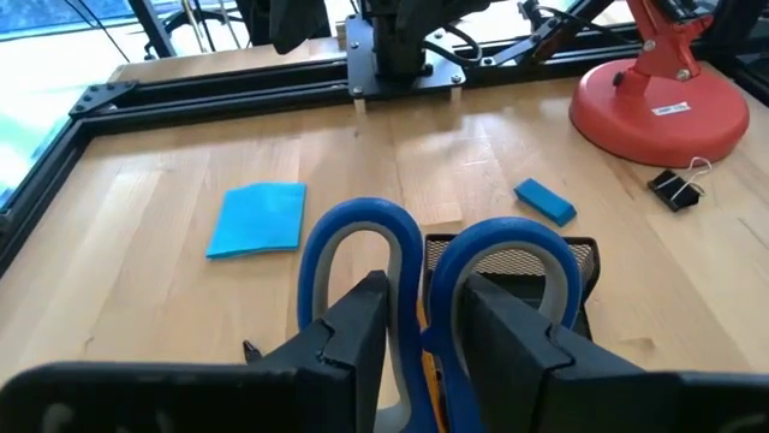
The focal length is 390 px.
Consider two claims. First: the blue-handled scissors @ 377,215 is farther from the lens than the binder clip @ 679,193. Second: the binder clip @ 679,193 is farther from the lens than the blue-handled scissors @ 377,215. Which one is wrong, the first claim or the second claim? -> the first claim
Applying a synthetic depth-of-field filter focused right near the lens, which would lose less detail, the binder clip @ 679,193 or the blue-handled scissors @ 377,215? -> the blue-handled scissors
In this photo, which way should my eyes move to go from the blue-handled scissors @ 377,215 to the binder clip @ 679,193, left or right? -> right
Moving the center of a region of interest from the binder clip @ 679,193 over to the blue-handled scissors @ 377,215, is the horizontal move to the right or left? -> left
